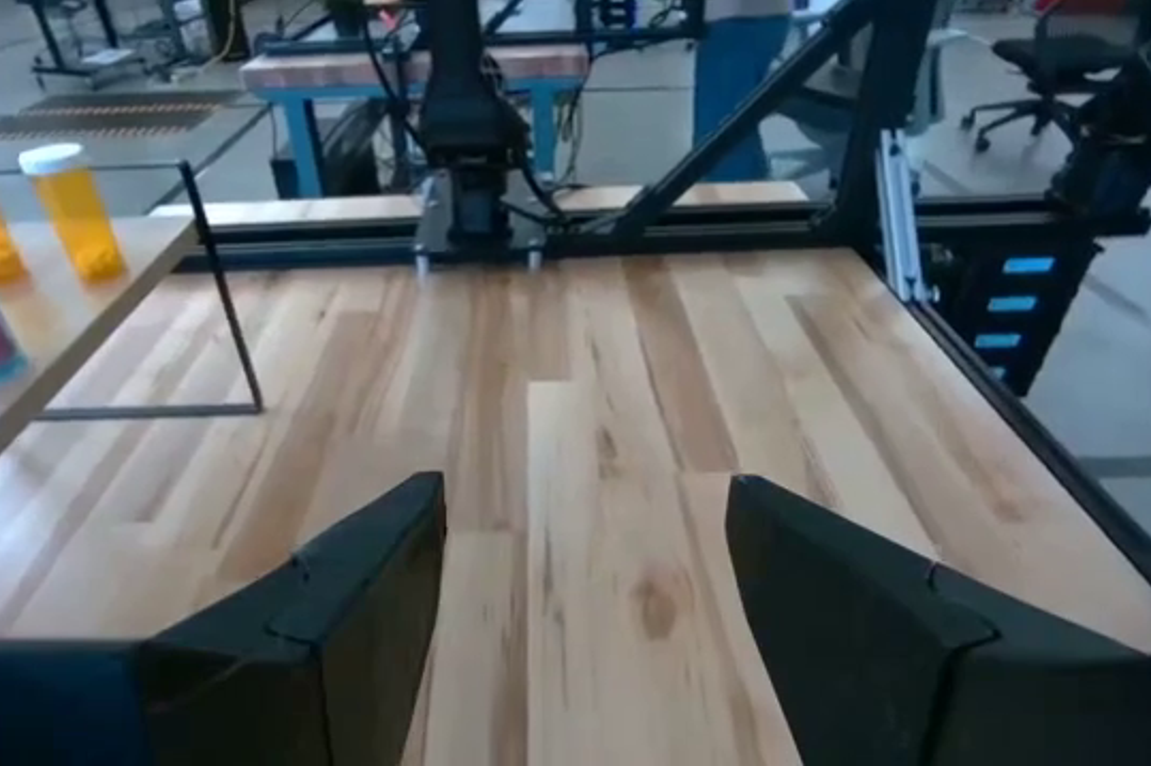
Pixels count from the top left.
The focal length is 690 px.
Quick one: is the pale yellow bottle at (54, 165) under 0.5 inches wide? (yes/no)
No.
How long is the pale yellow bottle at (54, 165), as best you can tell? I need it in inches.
Roughly 2.5 inches at its longest.
